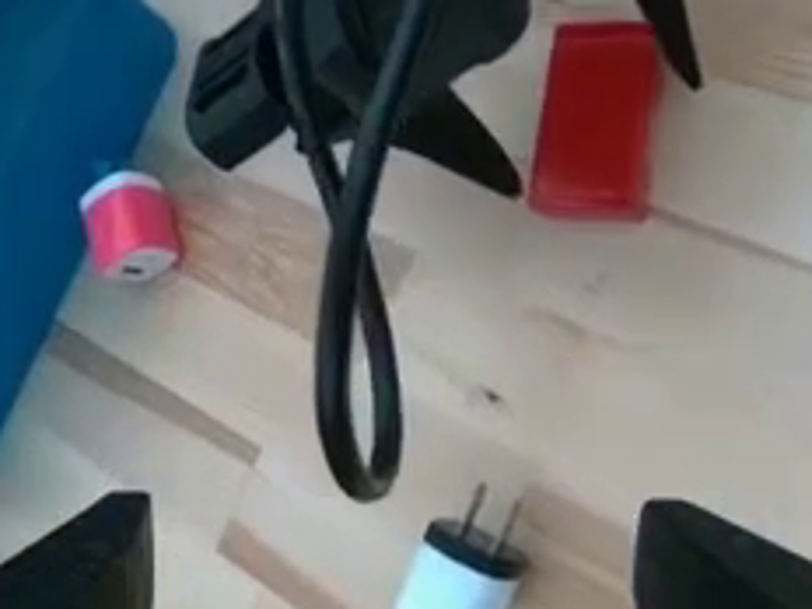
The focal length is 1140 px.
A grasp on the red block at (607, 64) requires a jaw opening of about 0.034m.
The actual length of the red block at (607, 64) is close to 0.062m.
